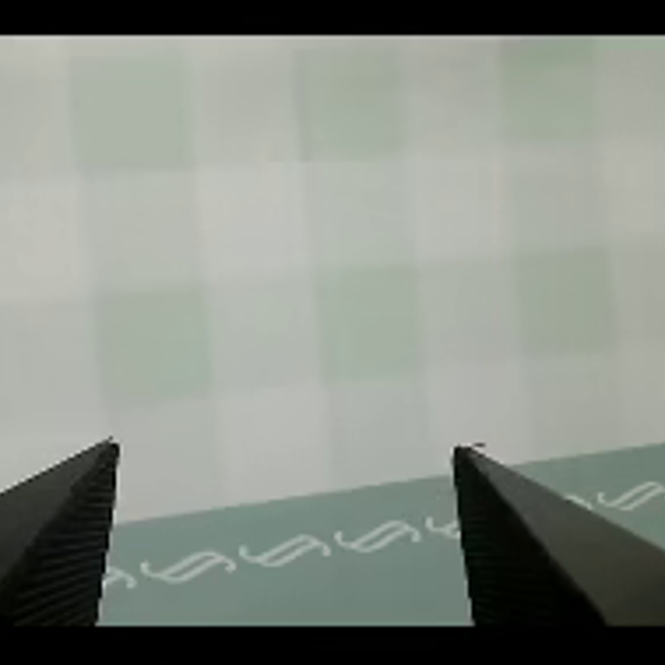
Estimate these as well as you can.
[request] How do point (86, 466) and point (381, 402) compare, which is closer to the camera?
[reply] point (86, 466)
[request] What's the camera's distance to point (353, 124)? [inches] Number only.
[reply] 12.1
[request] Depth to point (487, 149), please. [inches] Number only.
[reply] 12.6
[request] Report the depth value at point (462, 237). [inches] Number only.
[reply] 12.5
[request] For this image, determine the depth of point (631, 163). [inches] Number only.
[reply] 13.1
